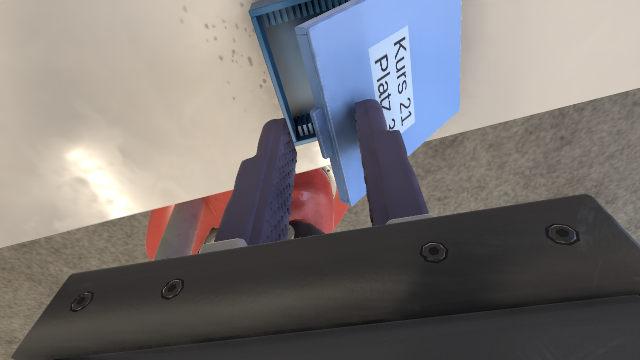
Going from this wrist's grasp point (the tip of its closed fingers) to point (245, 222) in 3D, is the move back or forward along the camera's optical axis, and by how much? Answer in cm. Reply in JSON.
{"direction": "back", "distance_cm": 5.5}

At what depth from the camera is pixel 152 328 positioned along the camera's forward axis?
6.0 cm

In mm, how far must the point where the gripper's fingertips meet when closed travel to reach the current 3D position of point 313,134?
76

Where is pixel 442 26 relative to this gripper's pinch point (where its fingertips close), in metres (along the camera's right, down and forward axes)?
(0.060, -0.055, 0.019)

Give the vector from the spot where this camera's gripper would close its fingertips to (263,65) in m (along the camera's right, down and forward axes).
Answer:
(-0.038, -0.051, 0.065)

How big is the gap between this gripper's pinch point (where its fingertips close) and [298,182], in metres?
0.385

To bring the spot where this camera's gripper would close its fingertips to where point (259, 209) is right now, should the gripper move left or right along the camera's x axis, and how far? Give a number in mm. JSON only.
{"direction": "left", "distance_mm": 20}

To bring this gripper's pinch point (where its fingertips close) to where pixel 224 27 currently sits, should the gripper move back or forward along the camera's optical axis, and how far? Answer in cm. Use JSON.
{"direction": "forward", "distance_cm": 5.0}

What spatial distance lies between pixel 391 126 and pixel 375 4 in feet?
0.185

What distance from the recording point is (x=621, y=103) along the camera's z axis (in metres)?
1.124

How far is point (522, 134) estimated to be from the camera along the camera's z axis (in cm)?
116.2

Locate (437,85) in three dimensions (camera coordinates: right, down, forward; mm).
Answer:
(65, -52, 185)

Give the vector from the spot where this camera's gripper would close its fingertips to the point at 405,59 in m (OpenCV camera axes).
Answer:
(0.038, -0.034, 0.007)

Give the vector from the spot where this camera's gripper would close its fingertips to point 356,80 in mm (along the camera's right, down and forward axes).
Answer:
(13, -19, -11)

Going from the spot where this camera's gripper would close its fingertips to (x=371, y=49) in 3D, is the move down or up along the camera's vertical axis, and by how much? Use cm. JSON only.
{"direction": "up", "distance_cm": 3.2}

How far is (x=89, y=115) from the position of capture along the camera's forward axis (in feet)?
0.738

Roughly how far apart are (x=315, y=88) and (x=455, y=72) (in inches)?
4.10

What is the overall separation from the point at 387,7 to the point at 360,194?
0.277 ft

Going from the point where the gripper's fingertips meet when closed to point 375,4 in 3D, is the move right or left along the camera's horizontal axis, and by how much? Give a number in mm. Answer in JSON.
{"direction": "right", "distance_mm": 20}

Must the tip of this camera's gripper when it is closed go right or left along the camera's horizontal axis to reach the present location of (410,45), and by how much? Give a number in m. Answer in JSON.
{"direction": "right", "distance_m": 0.041}
